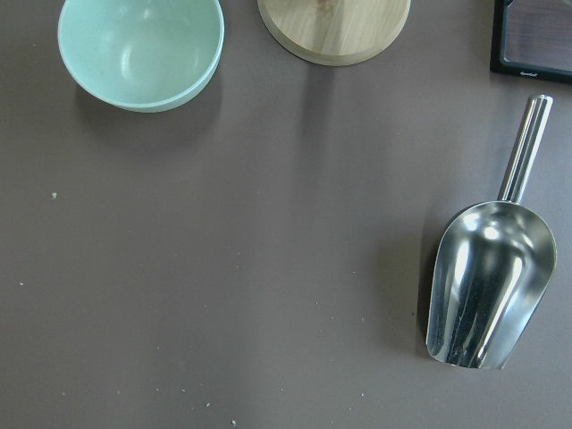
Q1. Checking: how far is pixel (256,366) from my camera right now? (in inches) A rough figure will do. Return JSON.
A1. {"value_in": 14}

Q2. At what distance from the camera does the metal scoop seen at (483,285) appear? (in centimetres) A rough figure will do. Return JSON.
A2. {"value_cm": 36}

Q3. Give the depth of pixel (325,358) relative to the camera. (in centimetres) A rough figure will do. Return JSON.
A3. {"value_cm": 36}

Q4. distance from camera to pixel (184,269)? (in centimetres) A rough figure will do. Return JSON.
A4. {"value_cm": 37}

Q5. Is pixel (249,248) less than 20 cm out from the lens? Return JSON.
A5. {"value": false}

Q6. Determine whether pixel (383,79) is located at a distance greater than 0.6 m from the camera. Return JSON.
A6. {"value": false}

